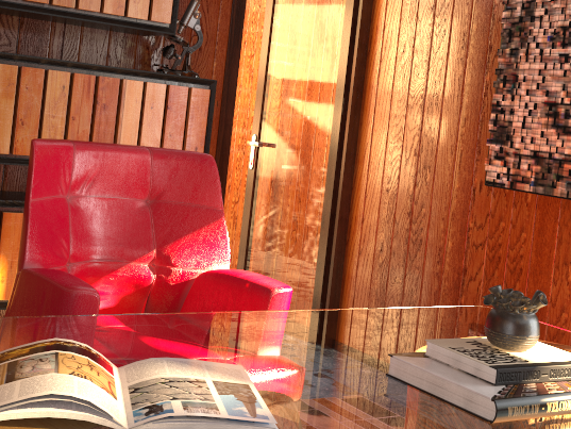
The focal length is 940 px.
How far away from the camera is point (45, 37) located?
3650 mm

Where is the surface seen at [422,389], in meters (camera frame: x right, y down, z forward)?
(0.24, 0.31, 1.68)

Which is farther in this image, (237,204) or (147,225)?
(237,204)

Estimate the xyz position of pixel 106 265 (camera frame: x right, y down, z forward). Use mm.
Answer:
(-512, 144, 2754)

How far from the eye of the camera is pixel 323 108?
15.1 feet

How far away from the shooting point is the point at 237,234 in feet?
17.9

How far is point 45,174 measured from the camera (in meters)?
2.54

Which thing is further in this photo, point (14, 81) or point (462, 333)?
point (14, 81)

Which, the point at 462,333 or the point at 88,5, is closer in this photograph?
the point at 462,333

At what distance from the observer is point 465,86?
387 cm

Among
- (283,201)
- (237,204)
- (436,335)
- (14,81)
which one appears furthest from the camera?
(237,204)

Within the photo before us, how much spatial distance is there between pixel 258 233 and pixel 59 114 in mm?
1757

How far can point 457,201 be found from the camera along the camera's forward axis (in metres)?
3.89

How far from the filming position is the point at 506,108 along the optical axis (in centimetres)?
357

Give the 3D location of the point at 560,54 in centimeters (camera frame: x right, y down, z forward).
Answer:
(100, -58, 334)

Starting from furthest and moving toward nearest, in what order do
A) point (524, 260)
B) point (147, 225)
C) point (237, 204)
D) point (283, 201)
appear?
point (237, 204), point (283, 201), point (524, 260), point (147, 225)

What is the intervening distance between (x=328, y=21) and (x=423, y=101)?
0.79 m

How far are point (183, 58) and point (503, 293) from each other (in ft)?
7.43

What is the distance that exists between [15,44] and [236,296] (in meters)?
1.64

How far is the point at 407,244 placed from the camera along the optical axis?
4.15 meters

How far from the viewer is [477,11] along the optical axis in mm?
3811

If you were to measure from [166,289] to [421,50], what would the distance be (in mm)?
1886

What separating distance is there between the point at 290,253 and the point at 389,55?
113 centimetres
